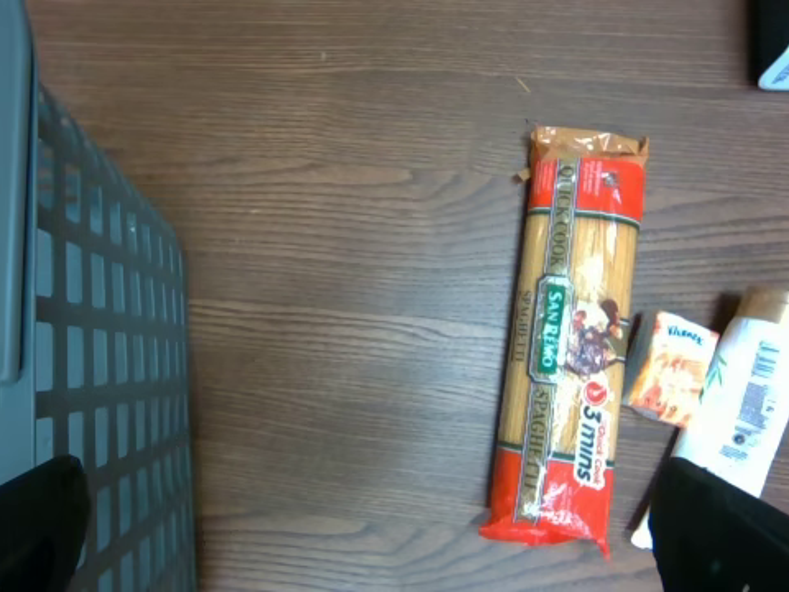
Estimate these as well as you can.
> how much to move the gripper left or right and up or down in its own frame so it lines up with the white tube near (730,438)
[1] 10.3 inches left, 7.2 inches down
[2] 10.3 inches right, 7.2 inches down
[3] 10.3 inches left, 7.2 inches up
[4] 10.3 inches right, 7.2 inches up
[2] 10.3 inches right, 7.2 inches down
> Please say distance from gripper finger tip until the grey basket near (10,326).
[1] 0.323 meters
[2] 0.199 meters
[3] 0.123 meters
[3] 0.123 meters
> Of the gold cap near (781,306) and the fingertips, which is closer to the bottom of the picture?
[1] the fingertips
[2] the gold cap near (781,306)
[1] the fingertips
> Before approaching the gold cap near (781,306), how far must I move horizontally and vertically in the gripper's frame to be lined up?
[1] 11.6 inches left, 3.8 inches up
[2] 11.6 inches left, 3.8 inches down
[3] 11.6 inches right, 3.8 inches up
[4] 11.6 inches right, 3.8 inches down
[4] 11.6 inches right, 3.8 inches down
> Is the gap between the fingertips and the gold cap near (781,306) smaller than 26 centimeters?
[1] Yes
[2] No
[2] No
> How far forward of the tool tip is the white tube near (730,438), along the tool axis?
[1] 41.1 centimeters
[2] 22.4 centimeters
[2] 22.4 centimeters
